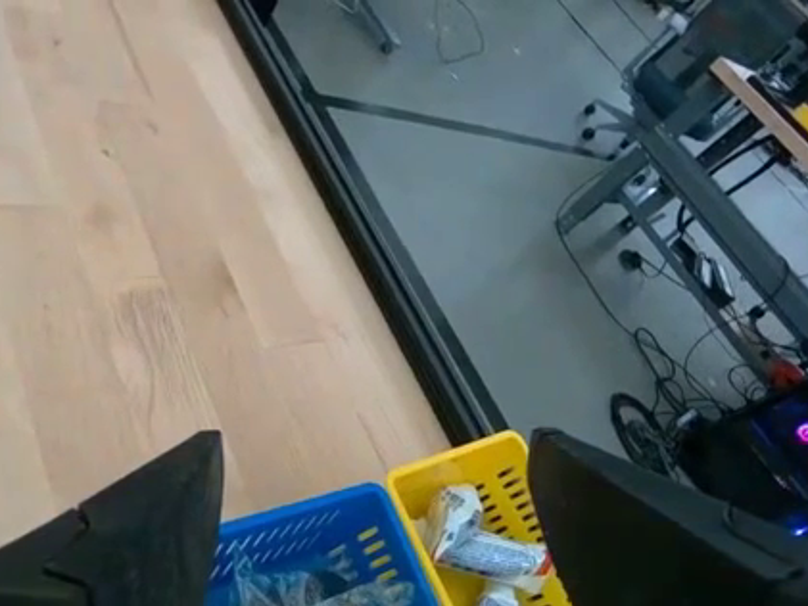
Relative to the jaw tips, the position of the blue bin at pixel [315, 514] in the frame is lower.
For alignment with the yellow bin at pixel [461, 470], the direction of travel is right.
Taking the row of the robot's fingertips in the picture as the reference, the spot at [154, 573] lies below it.
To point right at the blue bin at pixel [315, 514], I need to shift 1.0 cm left and 11.3 cm down.
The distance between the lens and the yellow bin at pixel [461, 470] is 34.9 cm.
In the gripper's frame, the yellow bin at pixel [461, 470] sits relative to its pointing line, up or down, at 13.1 cm down.
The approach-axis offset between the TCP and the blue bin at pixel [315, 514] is 14.0 cm.
